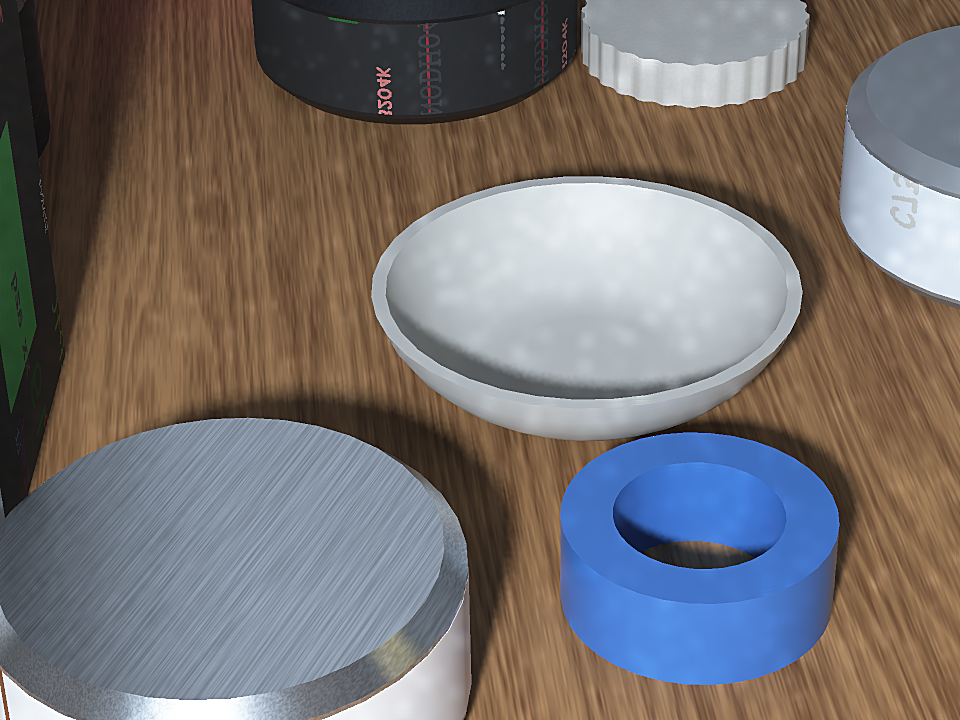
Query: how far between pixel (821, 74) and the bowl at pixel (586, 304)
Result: 0.132 metres
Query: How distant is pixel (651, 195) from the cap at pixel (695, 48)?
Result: 0.093 metres
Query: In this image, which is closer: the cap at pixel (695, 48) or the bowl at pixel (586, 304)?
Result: the bowl
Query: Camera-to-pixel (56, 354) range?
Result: 0.519 metres
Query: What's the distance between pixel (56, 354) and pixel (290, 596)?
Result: 0.133 metres
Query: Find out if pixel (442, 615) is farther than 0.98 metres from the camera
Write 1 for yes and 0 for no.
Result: 0
